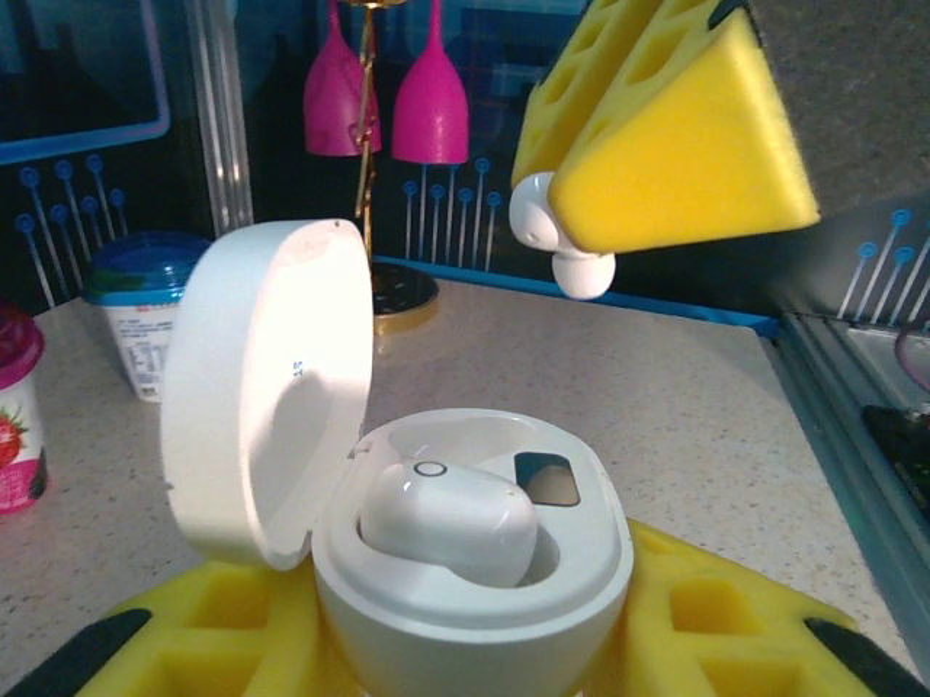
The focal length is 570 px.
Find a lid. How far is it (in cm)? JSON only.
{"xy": [237, 385], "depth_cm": 4.9}
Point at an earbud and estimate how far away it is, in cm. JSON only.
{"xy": [459, 519], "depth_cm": 6.2}
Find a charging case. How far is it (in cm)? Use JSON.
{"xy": [272, 465], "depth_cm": 7.3}
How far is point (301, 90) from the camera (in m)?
0.70
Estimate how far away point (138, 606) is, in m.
0.06
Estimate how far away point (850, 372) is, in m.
0.55
